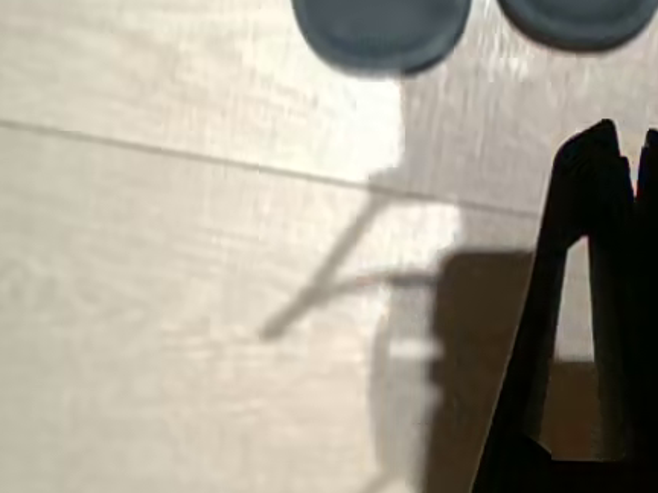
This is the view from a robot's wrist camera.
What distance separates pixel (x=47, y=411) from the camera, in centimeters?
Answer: 51.3
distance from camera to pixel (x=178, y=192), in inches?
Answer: 18.9
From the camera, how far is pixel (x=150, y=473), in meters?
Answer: 0.511
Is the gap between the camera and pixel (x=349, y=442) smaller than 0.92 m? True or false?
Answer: True
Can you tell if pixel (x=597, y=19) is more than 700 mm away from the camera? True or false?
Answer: False
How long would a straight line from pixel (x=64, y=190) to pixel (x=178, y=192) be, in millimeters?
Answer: 52
